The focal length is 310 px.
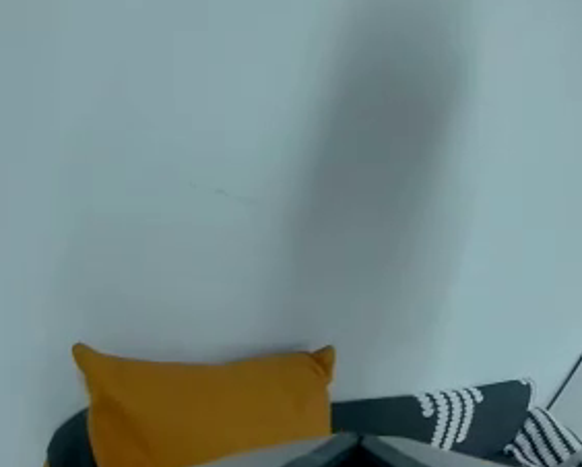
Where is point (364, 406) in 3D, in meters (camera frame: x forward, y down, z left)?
(0.625, 0.396, -0.160)

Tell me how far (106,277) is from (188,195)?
0.151m

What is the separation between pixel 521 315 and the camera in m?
0.798

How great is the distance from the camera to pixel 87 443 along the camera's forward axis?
1.331ft

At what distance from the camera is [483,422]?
767 mm

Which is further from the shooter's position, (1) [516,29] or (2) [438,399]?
(2) [438,399]

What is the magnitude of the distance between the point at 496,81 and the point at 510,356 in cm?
91.3

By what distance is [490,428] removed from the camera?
0.786 metres

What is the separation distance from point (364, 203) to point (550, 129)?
21.56 inches

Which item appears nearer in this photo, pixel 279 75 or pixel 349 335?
pixel 279 75

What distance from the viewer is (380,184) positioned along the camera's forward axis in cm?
49.2

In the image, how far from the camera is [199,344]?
1.504 feet

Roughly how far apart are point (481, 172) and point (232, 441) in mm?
645

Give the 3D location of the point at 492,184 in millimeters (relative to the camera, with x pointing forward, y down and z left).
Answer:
(576, -119, -418)

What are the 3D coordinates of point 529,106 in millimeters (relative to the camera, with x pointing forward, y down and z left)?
(545, -302, -496)

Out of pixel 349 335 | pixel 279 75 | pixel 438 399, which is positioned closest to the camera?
pixel 279 75

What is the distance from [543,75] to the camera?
1.745 feet

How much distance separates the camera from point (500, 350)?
32.20 inches

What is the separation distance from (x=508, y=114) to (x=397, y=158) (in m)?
0.299

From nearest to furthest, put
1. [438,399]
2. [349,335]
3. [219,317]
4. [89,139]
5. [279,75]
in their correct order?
[89,139] → [279,75] → [219,317] → [349,335] → [438,399]

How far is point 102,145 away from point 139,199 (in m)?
0.076

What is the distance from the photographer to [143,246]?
1.298 ft

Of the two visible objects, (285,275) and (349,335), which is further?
(349,335)
